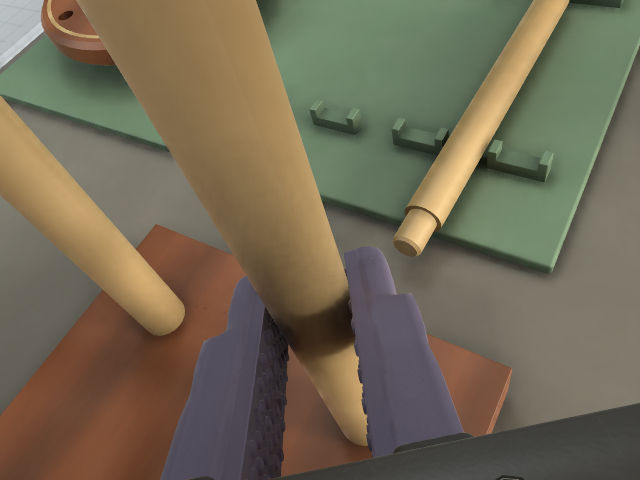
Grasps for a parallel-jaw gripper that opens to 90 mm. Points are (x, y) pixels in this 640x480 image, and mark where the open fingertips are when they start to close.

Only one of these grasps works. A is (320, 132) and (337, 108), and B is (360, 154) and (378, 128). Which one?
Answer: A

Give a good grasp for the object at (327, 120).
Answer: [[324, 139], [348, 105]]

